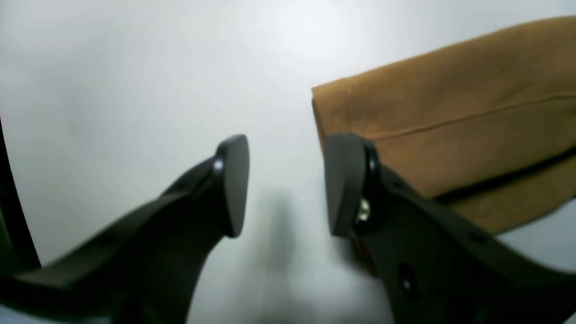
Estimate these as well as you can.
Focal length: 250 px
Could you tell me how far apart the T-shirt at (449, 112) and the point at (159, 43) really are, in cm? A rough figure will do. Leave out the unit.
20
At what distance from the camera does the point at (73, 94) appear, in cm? A rough figure will do. Leave out the unit.
20
Work out whether the T-shirt at (449, 112) or the point at (159, 43) is the more distant one.
point at (159, 43)
the point at (398, 63) or the point at (303, 131) nearer to camera
point at (398, 63)
From this vantage point, how far off is the point at (412, 153), in cm? A rough figure will do. Leave out the unit.
14
Depth estimate for the point at (245, 87), please. Give it in cm. A rough figure will do. Leave out the unit.
16
